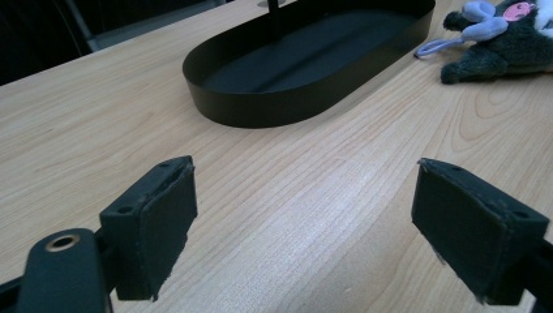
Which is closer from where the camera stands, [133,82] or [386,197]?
[386,197]

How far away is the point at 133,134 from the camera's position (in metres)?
0.238

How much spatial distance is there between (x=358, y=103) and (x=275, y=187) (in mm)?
107

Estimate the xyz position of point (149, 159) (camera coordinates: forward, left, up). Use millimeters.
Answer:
(211, 94, -3)

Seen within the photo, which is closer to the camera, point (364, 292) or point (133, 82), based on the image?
point (364, 292)

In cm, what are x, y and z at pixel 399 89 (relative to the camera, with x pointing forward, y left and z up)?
(23.9, -10.6, 5.7)

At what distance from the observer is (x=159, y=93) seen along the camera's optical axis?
28.9cm

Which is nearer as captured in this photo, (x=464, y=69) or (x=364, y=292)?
(x=364, y=292)

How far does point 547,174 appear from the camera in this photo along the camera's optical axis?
15.7 centimetres

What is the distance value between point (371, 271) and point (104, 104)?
286 millimetres

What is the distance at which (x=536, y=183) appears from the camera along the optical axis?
0.504 ft

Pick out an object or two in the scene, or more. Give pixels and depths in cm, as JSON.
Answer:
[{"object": "plush", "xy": [501, 39], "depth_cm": 21.8}, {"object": "tray", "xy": [307, 61], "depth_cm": 29.3}]

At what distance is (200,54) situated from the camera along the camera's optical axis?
0.285m

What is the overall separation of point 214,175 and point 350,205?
9.0 centimetres

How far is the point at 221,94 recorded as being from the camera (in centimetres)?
21.3

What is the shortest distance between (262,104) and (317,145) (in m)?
0.050

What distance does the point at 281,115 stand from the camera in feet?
0.708

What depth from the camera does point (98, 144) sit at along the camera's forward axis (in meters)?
0.233
